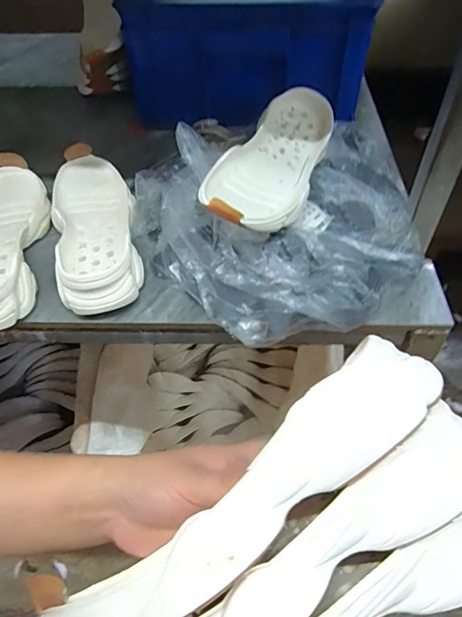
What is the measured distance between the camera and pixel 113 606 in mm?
216

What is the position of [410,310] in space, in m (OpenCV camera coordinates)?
(0.186, 0.002, 0.483)

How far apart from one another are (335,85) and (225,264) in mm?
381

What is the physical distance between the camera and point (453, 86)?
0.409 m

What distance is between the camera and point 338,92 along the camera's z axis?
676 mm

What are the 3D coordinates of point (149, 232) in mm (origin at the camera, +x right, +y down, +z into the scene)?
(-99, -92, 571)

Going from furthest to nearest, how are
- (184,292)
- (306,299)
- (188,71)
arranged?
1. (188,71)
2. (184,292)
3. (306,299)

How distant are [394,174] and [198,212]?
0.970 feet

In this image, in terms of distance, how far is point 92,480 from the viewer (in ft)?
0.982

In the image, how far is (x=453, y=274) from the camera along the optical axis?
63.07 inches

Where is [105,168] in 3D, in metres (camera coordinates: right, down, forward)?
(-0.170, -0.190, 0.632)

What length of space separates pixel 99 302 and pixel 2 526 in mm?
229

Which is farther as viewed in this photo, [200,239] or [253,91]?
[253,91]

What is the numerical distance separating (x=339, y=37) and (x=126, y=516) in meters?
0.626

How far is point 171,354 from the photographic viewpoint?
4.148 ft

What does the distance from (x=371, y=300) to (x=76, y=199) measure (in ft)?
1.275

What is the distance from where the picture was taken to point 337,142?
2.046 ft

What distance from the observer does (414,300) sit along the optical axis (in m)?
0.490

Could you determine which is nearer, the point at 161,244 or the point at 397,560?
the point at 397,560

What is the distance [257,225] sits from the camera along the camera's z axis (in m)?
0.455

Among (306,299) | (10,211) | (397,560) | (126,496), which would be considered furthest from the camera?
(10,211)

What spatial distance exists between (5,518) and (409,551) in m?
0.240

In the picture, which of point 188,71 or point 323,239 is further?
point 188,71
